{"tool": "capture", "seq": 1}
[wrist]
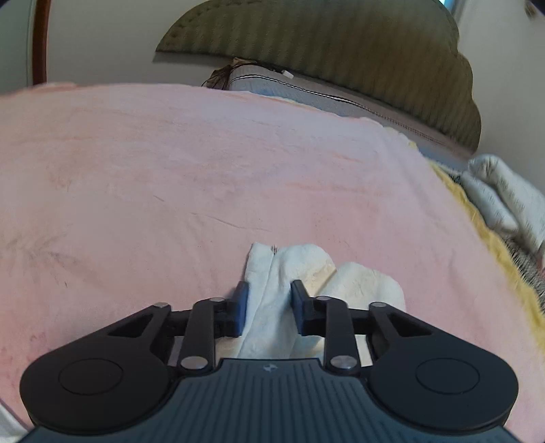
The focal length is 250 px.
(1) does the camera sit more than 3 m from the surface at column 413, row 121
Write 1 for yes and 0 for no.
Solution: 0
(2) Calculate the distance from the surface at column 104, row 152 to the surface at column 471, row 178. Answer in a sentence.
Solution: The surface at column 471, row 178 lies at a distance from the surface at column 104, row 152 of about 0.856 m.
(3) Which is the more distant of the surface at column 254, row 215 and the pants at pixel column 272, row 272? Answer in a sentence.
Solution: Comparing the pants at pixel column 272, row 272 and the surface at column 254, row 215, the more distant object is the surface at column 254, row 215.
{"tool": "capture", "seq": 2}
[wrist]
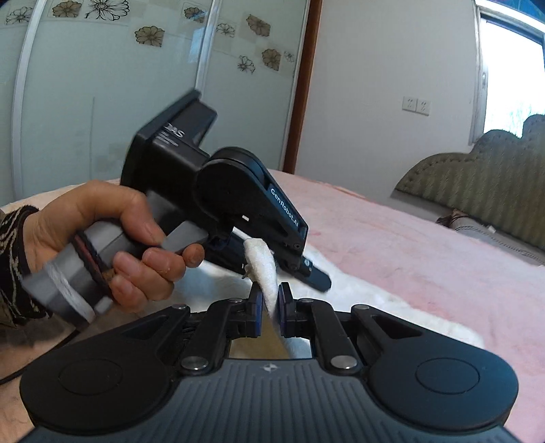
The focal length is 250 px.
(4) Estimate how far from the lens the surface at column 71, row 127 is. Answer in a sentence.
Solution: The estimated depth of the surface at column 71, row 127 from the camera is 0.634 m.
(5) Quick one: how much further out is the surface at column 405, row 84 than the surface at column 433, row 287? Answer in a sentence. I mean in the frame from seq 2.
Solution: From the viewpoint, the surface at column 405, row 84 is farther than the surface at column 433, row 287 by approximately 0.899 m.
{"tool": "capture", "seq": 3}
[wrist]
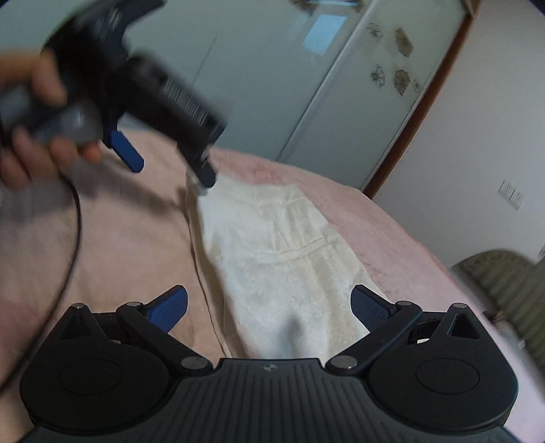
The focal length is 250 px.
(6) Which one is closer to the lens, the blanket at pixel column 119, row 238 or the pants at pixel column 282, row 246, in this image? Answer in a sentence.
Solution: Checking the blanket at pixel column 119, row 238 against the pants at pixel column 282, row 246, the one with less depth is the blanket.
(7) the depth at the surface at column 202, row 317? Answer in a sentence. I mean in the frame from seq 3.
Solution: From where the picture was taken, the surface at column 202, row 317 is about 0.162 m away.
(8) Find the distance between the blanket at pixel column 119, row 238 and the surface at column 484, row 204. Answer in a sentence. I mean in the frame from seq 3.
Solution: The Euclidean distance from the blanket at pixel column 119, row 238 to the surface at column 484, row 204 measures 1.651 m.
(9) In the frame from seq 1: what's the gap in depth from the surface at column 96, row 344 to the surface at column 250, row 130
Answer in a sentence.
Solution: Measured from the camera, the surface at column 250, row 130 sits behind the surface at column 96, row 344 by 0.274 m.
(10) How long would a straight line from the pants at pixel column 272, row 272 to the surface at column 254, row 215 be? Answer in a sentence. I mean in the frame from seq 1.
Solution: The pants at pixel column 272, row 272 and the surface at column 254, row 215 are 0.074 m apart.
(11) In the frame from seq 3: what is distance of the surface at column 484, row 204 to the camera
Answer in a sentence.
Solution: The surface at column 484, row 204 has a depth from the camera of 1.095 m.
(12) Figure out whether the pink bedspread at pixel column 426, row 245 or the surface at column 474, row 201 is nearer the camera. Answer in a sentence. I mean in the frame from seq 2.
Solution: Of the surface at column 474, row 201 and the pink bedspread at pixel column 426, row 245, the camera is closer to the pink bedspread at pixel column 426, row 245.
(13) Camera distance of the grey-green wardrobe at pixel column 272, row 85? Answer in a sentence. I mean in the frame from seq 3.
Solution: The distance from the camera to the grey-green wardrobe at pixel column 272, row 85 is 0.795 m.
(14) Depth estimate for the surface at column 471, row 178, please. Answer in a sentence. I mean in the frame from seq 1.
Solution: The z-distance from the camera to the surface at column 471, row 178 is 0.575 m.
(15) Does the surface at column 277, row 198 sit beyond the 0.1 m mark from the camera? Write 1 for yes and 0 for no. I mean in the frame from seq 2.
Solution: 1
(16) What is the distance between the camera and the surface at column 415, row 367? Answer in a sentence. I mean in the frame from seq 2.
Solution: Along the camera's viewing axis, the surface at column 415, row 367 is 0.050 m out.
